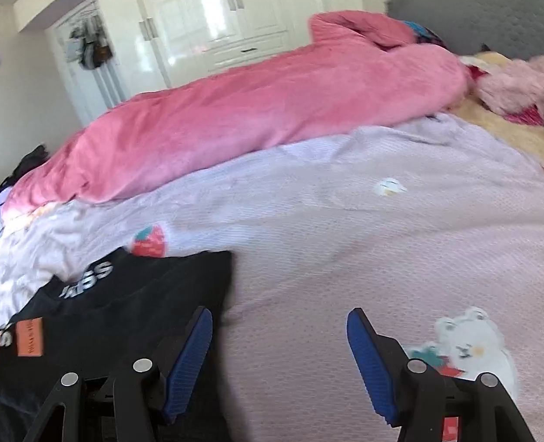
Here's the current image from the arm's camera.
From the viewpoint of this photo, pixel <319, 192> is 281 millimeters away.
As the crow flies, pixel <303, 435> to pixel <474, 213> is 246 millimeters.
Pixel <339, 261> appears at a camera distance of 211 millimeters.
